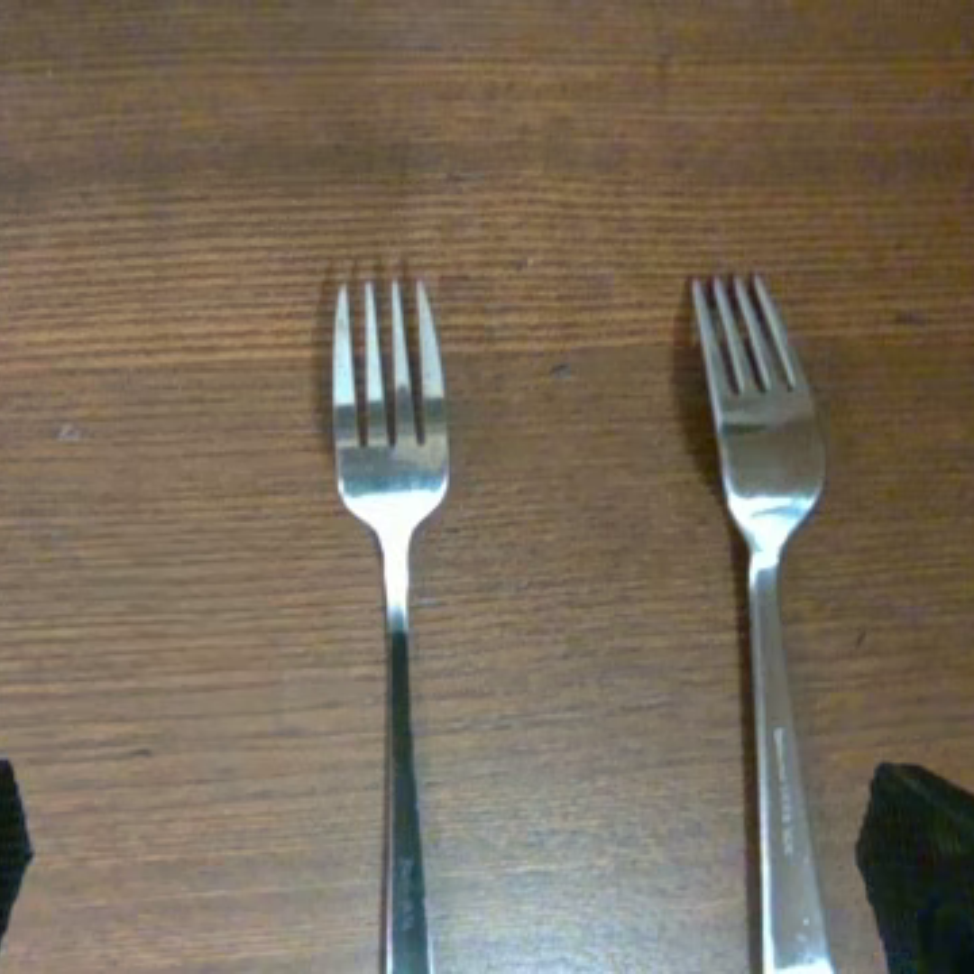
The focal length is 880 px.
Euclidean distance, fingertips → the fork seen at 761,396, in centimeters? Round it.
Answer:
15 centimeters
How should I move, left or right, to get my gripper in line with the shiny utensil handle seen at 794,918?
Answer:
right
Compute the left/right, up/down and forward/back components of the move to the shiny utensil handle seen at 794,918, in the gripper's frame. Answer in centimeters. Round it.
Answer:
right 9 centimeters, down 12 centimeters, forward 8 centimeters
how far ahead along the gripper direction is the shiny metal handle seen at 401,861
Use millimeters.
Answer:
80 millimeters
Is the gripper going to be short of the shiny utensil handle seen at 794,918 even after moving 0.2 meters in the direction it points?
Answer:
no
